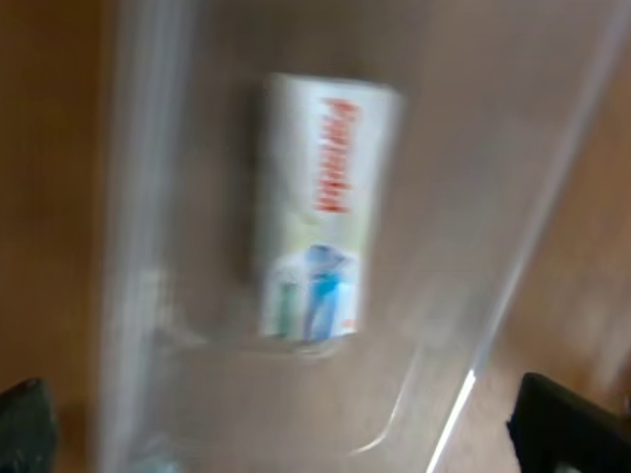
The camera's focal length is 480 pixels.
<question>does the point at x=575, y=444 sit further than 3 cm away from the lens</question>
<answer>yes</answer>
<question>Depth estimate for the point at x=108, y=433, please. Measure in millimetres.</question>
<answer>287 mm</answer>
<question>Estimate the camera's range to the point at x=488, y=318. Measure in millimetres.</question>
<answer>306 mm</answer>
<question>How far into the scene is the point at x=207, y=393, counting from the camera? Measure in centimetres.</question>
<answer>28.8 cm</answer>
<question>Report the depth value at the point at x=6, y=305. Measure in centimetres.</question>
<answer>24.3 cm</answer>
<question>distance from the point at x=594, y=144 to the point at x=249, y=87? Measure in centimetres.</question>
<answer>19.2 cm</answer>
